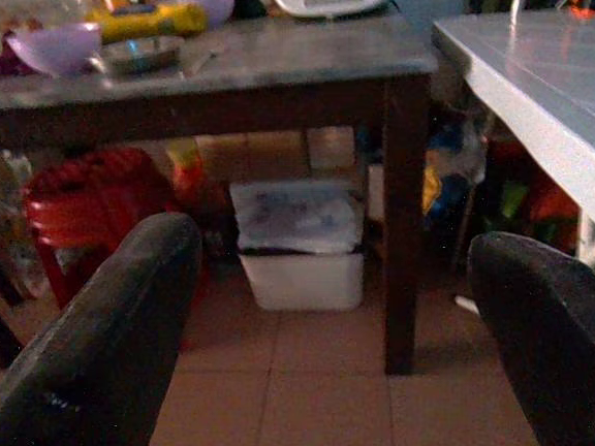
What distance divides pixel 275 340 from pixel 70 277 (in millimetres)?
543

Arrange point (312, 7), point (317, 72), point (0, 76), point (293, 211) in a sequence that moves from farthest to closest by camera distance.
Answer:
1. point (293, 211)
2. point (312, 7)
3. point (0, 76)
4. point (317, 72)

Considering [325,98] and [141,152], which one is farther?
[141,152]

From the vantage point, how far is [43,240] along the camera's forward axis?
93.8 centimetres

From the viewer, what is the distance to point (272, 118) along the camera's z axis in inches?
24.28

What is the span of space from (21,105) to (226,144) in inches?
22.34

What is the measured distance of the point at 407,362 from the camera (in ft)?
3.081

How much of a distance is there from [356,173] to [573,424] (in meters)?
1.092

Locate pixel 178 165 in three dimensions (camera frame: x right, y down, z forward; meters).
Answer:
(-0.356, -0.172, 1.258)

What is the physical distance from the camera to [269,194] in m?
1.180

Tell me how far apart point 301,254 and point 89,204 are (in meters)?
0.484

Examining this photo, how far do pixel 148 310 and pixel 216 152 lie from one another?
44.43 inches

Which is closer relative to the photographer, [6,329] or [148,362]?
[148,362]

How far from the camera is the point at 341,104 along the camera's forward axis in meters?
0.594

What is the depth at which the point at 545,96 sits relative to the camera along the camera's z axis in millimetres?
375

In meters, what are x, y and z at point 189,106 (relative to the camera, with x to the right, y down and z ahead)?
(-0.159, -0.172, 0.619)

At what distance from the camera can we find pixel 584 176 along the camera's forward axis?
287 mm

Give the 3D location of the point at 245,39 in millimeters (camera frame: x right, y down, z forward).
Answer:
(-99, -349, 788)

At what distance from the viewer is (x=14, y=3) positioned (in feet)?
3.778

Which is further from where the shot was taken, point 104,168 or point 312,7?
point 104,168

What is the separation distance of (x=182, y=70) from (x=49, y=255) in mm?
616

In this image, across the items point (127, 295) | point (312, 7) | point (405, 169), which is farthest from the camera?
point (312, 7)

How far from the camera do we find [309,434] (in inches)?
34.89
